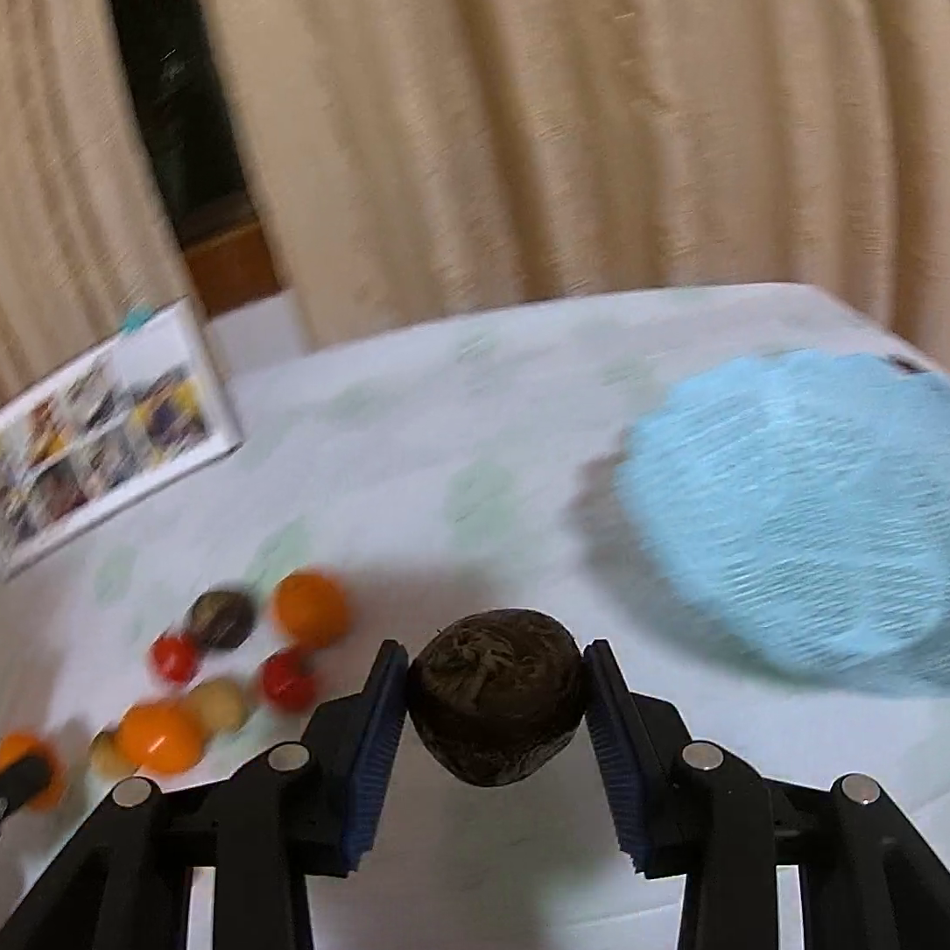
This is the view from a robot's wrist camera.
Give me the range from the camera to the light blue lattice basket. In inches, please. Roughly is fine.
Answer: Roughly 9 inches.
Width of the dark brown fruit at pixel (498, 680) greater than 3 inches? (yes/no)
Answer: No.
Range to the dark brown fruit at pixel (498, 680)? In inches, please. Roughly is fine.
Answer: Roughly 4 inches.
